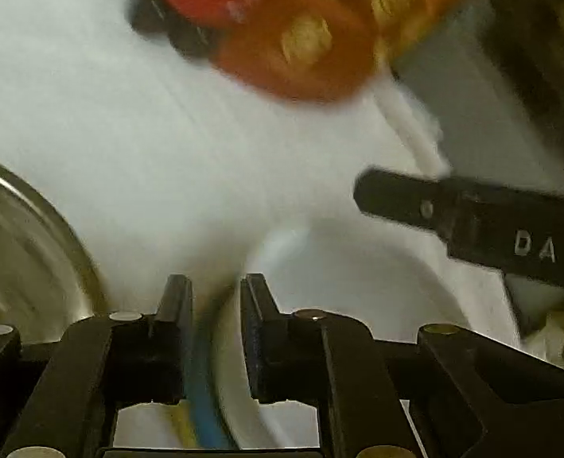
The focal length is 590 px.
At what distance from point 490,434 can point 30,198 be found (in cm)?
24.7

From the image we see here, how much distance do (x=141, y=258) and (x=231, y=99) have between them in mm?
204

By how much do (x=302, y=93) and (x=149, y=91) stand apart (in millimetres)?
161

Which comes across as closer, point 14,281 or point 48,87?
point 14,281

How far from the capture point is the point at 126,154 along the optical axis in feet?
1.33

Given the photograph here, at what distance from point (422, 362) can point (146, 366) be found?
0.05 m

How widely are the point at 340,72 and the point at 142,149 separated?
0.706 ft

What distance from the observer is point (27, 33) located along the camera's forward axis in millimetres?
395

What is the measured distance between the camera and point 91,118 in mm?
400

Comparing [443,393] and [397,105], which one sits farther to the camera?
[397,105]

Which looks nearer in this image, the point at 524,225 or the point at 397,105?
the point at 524,225

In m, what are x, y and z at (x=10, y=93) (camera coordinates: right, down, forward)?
(-0.183, -0.089, 0.364)

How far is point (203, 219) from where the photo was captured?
420mm

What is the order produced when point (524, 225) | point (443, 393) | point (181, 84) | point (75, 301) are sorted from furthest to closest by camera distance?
point (181, 84), point (75, 301), point (524, 225), point (443, 393)

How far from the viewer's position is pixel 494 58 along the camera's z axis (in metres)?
0.61

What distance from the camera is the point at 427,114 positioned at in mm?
643

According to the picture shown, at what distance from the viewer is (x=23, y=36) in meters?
0.39

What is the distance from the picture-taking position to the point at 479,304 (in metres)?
0.56

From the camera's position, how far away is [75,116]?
39.1 cm

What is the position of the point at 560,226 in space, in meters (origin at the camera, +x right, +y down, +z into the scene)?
(0.076, 0.001, 0.149)

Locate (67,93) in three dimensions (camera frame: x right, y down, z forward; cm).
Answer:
(-15.3, -9.5, 39.6)

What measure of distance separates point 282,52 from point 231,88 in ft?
0.19

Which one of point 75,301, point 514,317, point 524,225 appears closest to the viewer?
point 524,225
